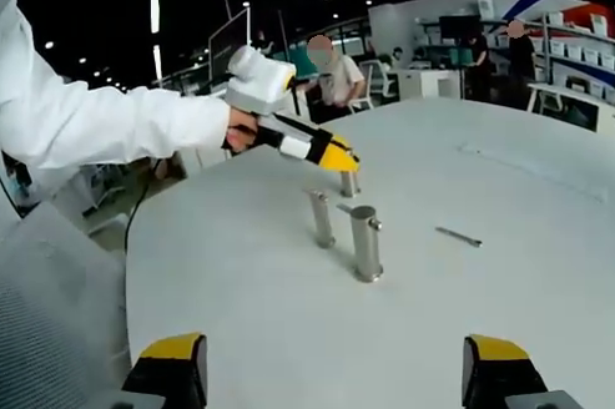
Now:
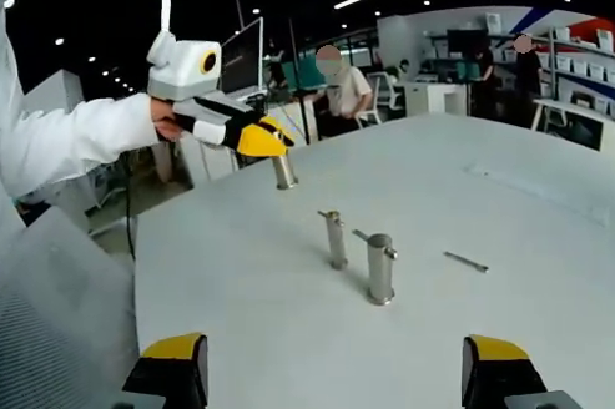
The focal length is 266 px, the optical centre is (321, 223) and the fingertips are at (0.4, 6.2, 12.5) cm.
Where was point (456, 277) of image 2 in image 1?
[448, 253]
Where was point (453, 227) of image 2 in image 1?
[446, 203]
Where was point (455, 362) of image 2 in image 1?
[455, 357]
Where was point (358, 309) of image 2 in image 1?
[347, 288]
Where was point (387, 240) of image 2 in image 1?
[371, 211]
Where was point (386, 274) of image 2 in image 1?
[372, 249]
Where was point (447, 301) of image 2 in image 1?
[438, 277]
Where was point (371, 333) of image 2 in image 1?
[361, 313]
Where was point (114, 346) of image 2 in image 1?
[111, 342]
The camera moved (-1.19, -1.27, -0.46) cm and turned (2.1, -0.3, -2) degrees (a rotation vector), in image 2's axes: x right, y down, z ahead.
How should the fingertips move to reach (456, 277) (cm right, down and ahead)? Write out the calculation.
Match in image 1: (448, 253)
Lens distortion: too large to triangulate
Estimated depth ~ 23.5 cm
Right of the camera ~ 13.4 cm
Down from the camera ~ 5.4 cm
From the fingertips = (right, down, depth) - fingertips = (13.4, 5.4, 23.5) - (0.4, 6.2, 12.5) = (13.0, -0.8, 11.0) cm
Would the fingertips close on that exact spot? no
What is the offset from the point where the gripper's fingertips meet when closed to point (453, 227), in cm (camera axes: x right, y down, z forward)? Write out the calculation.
Match in image 1: (446, 203)
Lens distortion: too large to triangulate
Estimated depth ~ 30.4 cm
Right of the camera ~ 16.6 cm
Down from the camera ~ 0.5 cm
From the fingertips = (right, down, depth) - fingertips = (16.6, 0.5, 30.4) - (0.4, 6.2, 12.5) = (16.2, -5.7, 17.9) cm
Would the fingertips close on that exact spot? no
